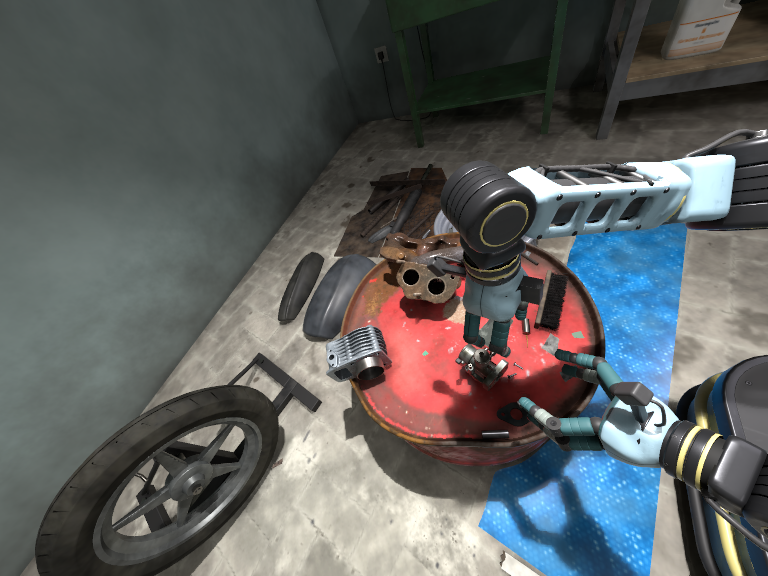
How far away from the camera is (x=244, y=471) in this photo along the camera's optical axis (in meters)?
0.797

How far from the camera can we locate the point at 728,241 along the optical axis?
87.3 cm

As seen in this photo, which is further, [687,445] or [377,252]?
[377,252]

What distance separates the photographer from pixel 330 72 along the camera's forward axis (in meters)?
1.947

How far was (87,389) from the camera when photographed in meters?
1.000

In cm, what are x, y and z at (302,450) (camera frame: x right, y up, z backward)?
(-25.7, -51.2, -87.7)

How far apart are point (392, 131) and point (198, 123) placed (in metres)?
1.271

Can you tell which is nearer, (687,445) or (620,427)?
(687,445)

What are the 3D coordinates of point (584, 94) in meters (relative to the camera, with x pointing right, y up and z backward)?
(1.148, 1.108, -1.594)

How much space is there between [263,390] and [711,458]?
1119 mm

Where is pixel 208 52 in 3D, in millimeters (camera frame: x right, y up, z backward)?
(-777, 1042, -1232)

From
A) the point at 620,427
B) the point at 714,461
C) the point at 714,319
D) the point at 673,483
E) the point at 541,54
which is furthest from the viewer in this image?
the point at 541,54

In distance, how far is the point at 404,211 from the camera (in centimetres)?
135.6

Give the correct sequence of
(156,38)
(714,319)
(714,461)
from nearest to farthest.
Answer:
1. (714,461)
2. (714,319)
3. (156,38)

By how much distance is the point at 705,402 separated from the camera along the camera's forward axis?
54.1cm

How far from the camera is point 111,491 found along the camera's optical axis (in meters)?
0.522

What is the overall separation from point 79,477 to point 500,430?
756mm

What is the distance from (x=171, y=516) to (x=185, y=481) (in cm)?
40.3

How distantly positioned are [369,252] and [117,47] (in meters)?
1.147

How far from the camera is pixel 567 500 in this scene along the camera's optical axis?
24.97 inches

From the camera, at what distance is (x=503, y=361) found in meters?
0.522

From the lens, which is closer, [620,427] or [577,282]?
[620,427]

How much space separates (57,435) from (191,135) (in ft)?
4.013
